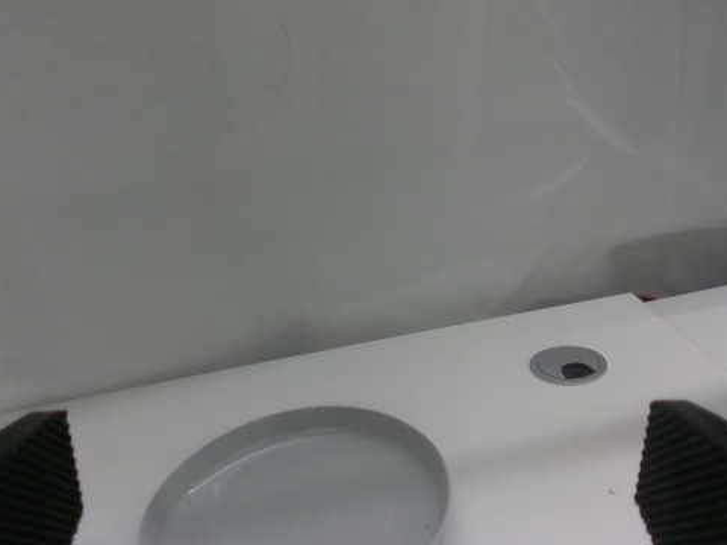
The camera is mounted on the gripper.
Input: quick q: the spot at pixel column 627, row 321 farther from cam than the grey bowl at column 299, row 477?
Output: Yep.
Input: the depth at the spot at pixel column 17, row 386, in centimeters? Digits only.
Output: 59.4
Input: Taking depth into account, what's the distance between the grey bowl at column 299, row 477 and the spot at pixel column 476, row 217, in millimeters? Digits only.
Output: 298
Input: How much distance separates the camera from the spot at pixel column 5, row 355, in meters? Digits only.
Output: 0.582
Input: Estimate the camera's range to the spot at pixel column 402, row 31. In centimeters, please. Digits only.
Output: 55.8
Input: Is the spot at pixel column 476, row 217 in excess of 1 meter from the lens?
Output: Nope.
